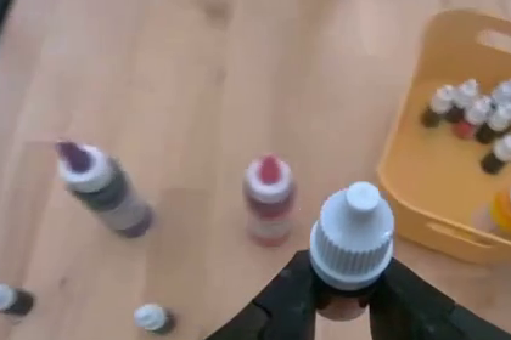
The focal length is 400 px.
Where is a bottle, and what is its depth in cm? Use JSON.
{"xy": [96, 179], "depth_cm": 24.5}
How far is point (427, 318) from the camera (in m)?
0.069
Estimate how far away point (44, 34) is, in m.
0.405
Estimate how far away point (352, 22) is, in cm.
43.2
